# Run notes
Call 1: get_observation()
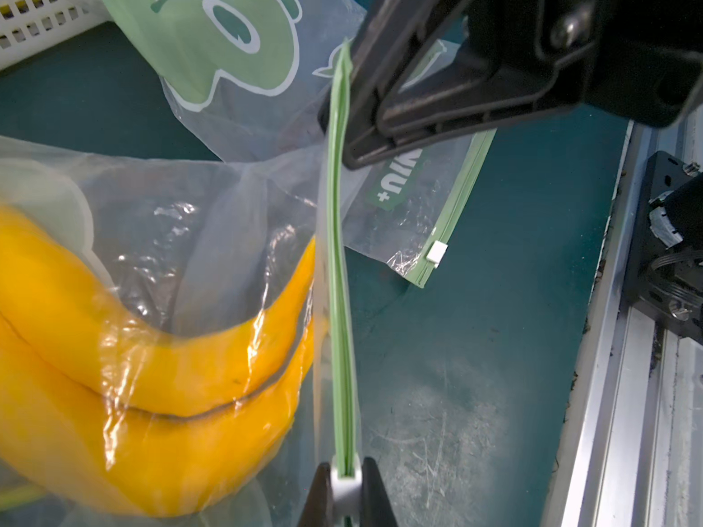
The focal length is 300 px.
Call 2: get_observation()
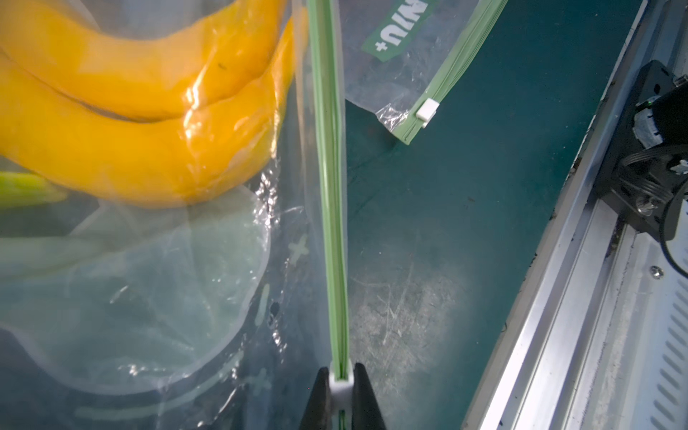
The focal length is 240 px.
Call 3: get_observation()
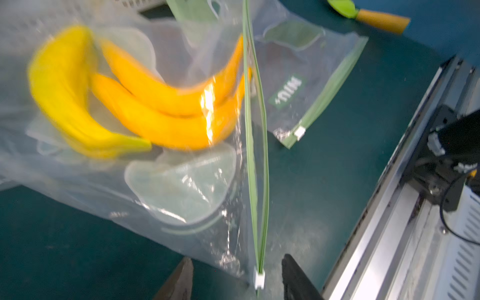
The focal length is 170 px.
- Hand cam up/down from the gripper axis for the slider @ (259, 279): down
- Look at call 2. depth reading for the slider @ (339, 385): 82mm
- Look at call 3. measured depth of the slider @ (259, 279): 159mm
